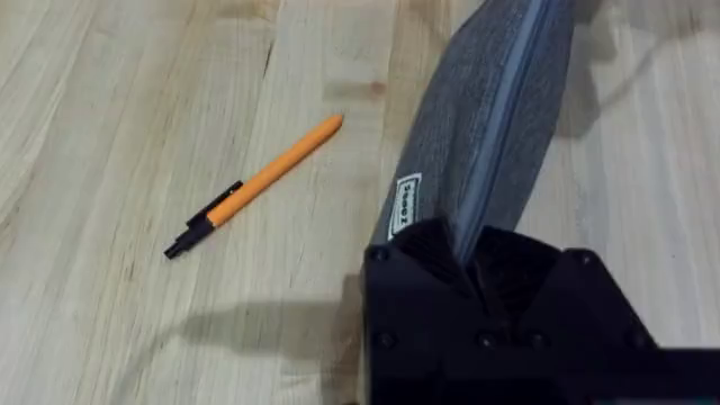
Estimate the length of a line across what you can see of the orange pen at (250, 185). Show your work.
Real span ≈ 14.5 cm
Edge pixels: (165, 254), (339, 114)
Span in the image = sqrt((339 - 165)^2 + (254 - 114)^2) = 223 px
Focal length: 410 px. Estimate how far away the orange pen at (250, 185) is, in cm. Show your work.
Distance = focal length * real span / span in the image = 410 * 14.5 / 223 = 26.7 cm
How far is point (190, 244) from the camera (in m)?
0.256
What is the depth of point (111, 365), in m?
0.237
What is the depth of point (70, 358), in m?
0.237
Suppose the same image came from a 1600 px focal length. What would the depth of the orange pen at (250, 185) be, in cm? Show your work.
Distance = focal length * real span / span in the image = 1600 * 14.5 / 223 = 104.0 cm
